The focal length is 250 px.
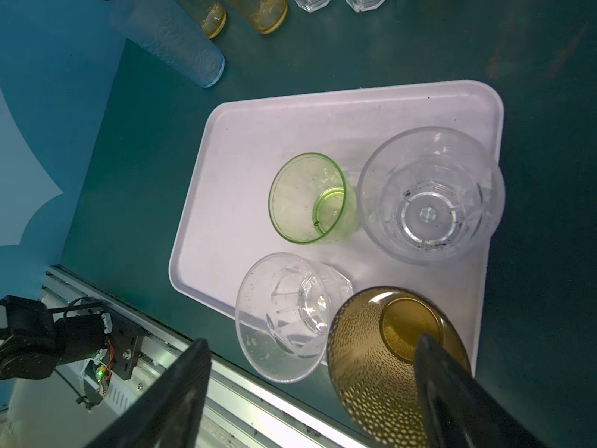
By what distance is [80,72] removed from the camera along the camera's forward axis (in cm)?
59.0

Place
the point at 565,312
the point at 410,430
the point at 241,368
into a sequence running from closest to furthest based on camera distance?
the point at 410,430, the point at 565,312, the point at 241,368

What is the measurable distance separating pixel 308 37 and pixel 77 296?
61.9 centimetres

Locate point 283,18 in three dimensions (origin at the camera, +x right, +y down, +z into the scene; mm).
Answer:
(-23, -294, 362)

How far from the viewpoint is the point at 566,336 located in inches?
6.98

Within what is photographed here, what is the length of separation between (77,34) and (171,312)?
0.66 meters

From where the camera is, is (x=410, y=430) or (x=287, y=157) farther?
(x=287, y=157)

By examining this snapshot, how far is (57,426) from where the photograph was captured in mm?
486

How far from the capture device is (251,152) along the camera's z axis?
13.91 inches

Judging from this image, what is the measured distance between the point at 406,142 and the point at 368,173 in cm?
3.2

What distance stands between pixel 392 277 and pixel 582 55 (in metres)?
0.23

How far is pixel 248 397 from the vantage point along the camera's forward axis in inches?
11.98

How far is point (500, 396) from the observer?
7.54 inches

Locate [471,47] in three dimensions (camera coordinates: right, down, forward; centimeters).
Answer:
(17.2, -16.4, 23.2)

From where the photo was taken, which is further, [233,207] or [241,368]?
[233,207]

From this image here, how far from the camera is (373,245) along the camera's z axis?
252 millimetres

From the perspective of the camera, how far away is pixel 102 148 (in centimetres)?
59.9
